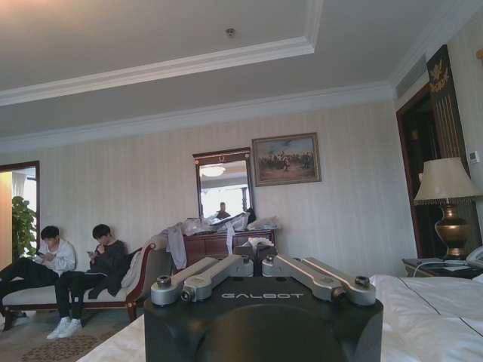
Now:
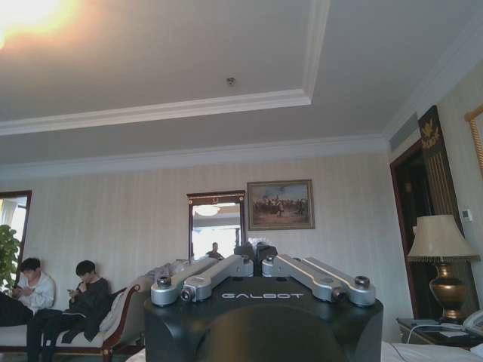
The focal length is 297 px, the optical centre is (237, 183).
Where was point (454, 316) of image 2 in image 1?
[458, 253]
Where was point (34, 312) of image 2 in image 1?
[59, 274]
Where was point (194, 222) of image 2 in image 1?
[201, 183]
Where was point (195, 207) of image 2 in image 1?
[201, 168]
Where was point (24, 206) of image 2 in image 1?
[34, 176]
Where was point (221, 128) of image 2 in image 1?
[222, 84]
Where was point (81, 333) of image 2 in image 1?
[105, 290]
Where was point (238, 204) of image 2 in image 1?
[244, 162]
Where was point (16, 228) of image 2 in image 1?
[28, 198]
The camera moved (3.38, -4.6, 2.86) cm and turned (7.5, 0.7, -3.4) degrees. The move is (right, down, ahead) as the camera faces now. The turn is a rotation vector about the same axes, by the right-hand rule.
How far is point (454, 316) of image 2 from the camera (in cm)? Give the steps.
In image 1: (458, 253)
Lens distortion: small
Corrected for the turn = (458, 253) rotated by (-7.5, -0.7, 3.4) degrees = (456, 308)
Disparity in y = 308 - 316 = -8 px, too small to triangulate
Depth ~ 198.7 cm
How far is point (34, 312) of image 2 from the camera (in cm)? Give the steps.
In image 1: (59, 274)
Lens distortion: small
Corrected for the turn = (59, 274) rotated by (-7.5, -0.7, 3.4) degrees = (39, 308)
Disparity in x = 39 - 34 = 5 px, too small to triangulate
Depth ~ 358.2 cm
